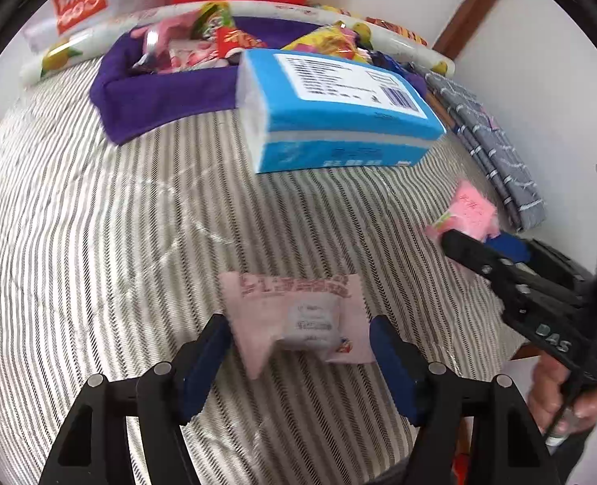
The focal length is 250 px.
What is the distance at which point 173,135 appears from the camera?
0.16m

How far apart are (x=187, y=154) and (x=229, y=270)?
3.64 inches

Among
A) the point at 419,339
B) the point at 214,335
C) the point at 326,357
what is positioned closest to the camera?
the point at 214,335

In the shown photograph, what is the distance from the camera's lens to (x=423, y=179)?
218 mm

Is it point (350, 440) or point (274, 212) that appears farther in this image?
point (274, 212)

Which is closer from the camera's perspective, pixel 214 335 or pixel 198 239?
pixel 214 335

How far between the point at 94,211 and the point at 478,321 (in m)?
0.31

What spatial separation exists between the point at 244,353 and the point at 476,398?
0.10 m

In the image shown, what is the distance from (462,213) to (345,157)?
94 mm

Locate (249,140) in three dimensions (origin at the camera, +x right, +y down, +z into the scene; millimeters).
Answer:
(-35, -73, 166)

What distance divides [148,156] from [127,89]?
0.06 m

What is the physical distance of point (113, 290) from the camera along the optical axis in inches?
4.26

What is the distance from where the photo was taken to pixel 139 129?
15.3 cm

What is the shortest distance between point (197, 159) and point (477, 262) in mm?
193

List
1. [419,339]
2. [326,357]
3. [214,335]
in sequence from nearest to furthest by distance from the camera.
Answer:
[214,335]
[326,357]
[419,339]

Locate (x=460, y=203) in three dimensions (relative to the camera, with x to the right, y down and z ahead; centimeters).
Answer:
(10.9, -2.8, 14.3)

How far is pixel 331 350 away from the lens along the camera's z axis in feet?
0.39

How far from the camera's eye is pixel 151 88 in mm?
140

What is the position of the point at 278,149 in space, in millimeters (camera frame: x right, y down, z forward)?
(-12, -58, 147)

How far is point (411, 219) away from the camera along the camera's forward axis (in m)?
0.19

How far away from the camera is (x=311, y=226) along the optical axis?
0.16 m

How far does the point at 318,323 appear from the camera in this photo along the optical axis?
0.12 meters

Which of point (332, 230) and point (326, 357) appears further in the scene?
point (332, 230)
